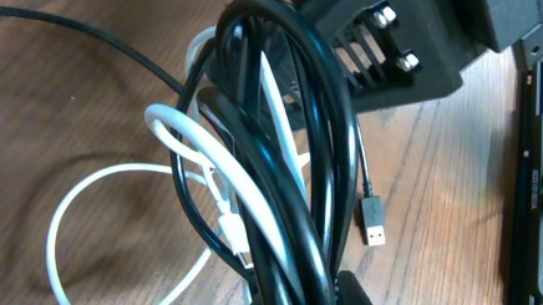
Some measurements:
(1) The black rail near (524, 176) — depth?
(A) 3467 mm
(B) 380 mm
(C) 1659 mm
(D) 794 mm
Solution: B
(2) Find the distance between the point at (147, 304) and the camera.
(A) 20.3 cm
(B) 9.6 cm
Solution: A
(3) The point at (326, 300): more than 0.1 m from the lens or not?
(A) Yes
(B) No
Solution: B
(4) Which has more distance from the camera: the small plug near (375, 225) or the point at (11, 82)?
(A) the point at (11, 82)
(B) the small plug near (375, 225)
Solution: B
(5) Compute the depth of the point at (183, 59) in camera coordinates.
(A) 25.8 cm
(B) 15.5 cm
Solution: A
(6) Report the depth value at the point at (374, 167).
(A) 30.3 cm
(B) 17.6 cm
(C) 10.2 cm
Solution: A
